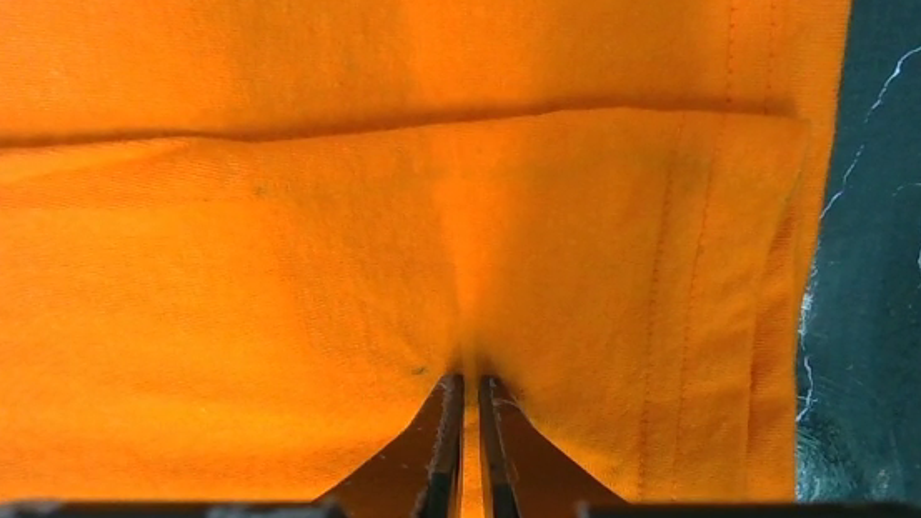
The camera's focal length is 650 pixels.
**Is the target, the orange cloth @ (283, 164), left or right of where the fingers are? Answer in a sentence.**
To reach the orange cloth @ (283, 164), the hand has to go left.

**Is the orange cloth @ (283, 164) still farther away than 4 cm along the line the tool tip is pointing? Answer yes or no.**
No.

